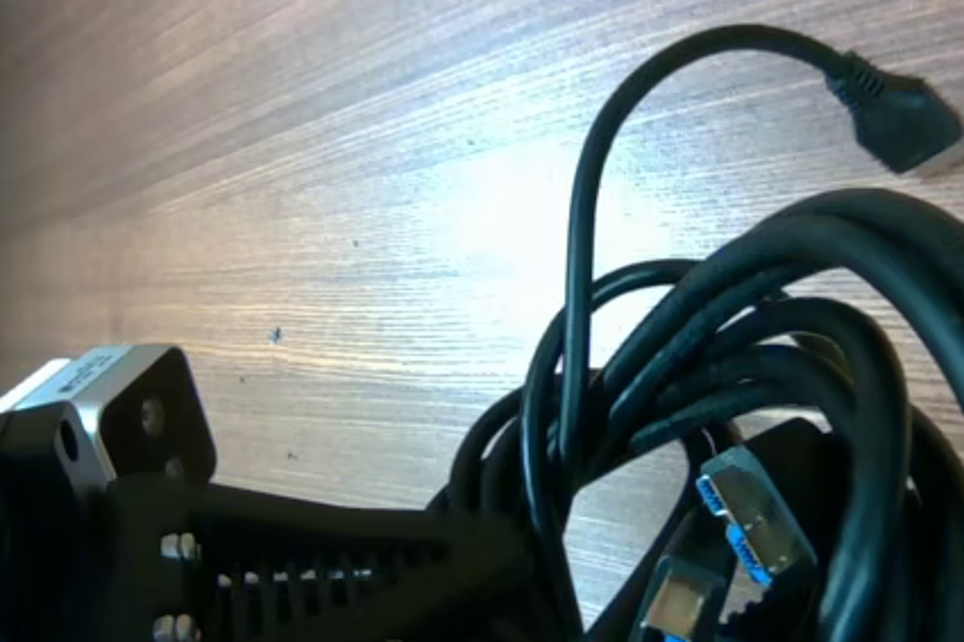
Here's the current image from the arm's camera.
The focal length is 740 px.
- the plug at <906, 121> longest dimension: 0.039 m
